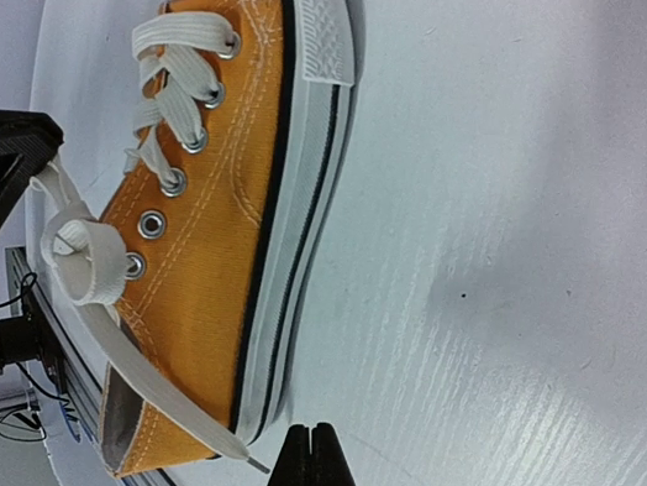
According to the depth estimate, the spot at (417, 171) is 131 millimetres from the camera.
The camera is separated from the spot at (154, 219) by 138 millimetres.
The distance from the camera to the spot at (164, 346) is 143 millimetres.
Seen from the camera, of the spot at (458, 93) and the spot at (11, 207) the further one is the spot at (11, 207).
